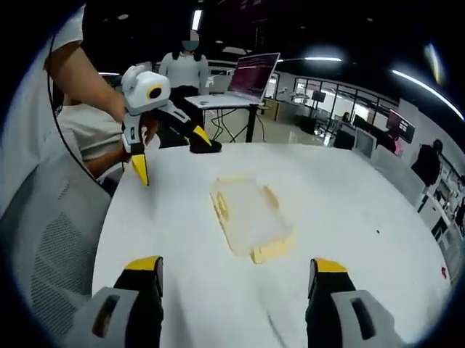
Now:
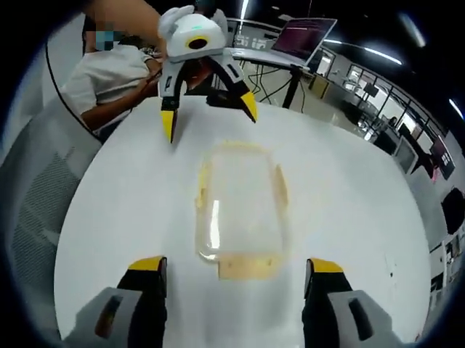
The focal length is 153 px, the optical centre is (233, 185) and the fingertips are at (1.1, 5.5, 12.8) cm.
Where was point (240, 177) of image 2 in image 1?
[242, 199]
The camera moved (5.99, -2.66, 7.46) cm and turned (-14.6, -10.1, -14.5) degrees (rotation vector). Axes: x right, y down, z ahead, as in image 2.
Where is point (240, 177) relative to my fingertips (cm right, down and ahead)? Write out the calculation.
Match in image 1: (242, 199)
Lens distortion: small
Corrected for the turn = (242, 199) rotated by (14.6, 10.1, 14.5) degrees = (271, 165)
Shift in x = 271 - 240 = 31 px
Pixels from centre = 271 - 233 = 38 px
Depth = (focal length * move right - pixels from centre * move ahead) / shift = (153 * 5.99 - 38 * 7.46) / 31 = (916.47 - 283.48) / 31 = 632.99 / 31 = 20.4 cm
Right of the camera = (x - centre x) * depth / focal length = (240 - 233) * 20.4 / 153 = 0.9 cm
Down from the camera = (y - centre y) * depth / focal length = (177 - 185) * 20.4 / 153 = -1.1 cm
From the fingertips = (right, down, depth) - fingertips = (0.9, -1.1, 20.4) - (1.1, 5.5, 12.8) = (-0.2, -6.6, 7.6) cm
Would the fingertips close on that exact spot? no
